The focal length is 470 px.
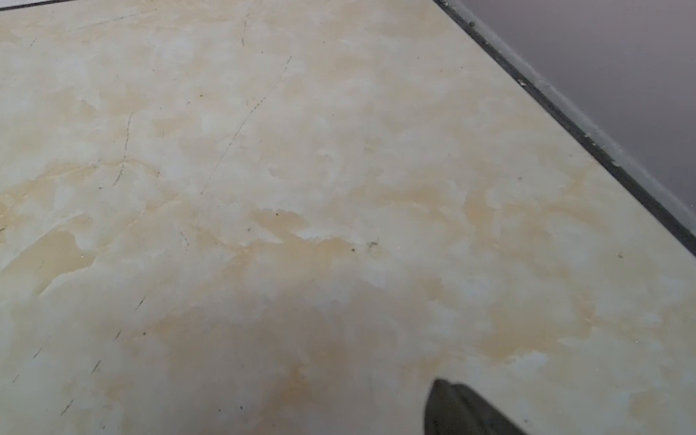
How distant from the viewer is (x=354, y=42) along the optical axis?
35.6 cm

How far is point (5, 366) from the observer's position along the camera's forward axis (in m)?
0.174

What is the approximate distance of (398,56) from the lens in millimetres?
352

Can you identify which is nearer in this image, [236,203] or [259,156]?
[236,203]

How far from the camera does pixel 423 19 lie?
1.269 ft

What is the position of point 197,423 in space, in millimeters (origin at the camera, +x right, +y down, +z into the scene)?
(-59, 74, 184)

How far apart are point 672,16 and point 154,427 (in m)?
0.345

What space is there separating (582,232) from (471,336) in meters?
0.087

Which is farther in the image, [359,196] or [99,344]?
[359,196]

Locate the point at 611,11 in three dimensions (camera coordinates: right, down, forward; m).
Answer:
(0.161, -0.126, 0.351)

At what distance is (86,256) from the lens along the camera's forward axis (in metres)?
0.210

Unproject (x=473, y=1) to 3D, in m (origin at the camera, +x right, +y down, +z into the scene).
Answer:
(0.105, -0.178, 0.444)

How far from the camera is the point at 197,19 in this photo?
34.5 centimetres

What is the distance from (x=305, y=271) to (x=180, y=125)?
0.388 feet

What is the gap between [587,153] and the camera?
0.317 meters

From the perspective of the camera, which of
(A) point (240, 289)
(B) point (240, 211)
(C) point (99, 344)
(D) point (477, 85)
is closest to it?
(C) point (99, 344)

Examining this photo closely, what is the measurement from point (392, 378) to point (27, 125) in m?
0.242

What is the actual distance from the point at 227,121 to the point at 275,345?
0.137 meters

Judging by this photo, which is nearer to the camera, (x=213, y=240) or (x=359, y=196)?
(x=213, y=240)

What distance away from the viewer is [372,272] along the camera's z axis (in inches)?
9.48

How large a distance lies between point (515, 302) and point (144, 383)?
16.5 centimetres

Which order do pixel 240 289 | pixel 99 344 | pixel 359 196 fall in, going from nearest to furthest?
pixel 99 344 < pixel 240 289 < pixel 359 196

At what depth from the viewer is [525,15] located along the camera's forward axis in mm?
405
